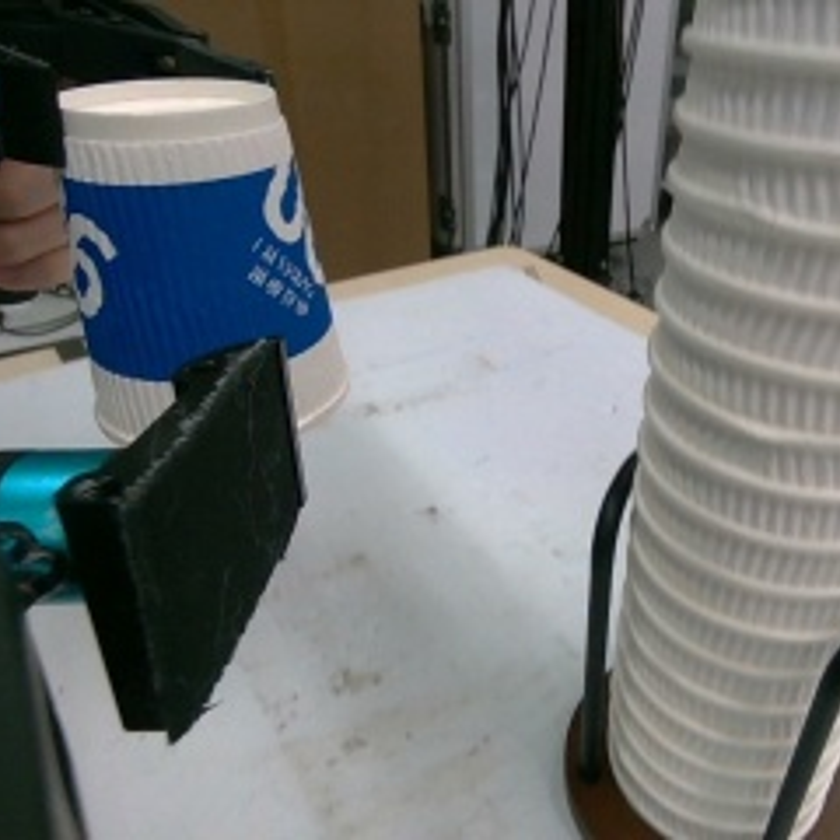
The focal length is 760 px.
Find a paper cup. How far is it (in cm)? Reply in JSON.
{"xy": [190, 218], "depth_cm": 18.8}
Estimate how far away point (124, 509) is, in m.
0.062
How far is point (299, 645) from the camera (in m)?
0.334
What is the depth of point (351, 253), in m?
2.032
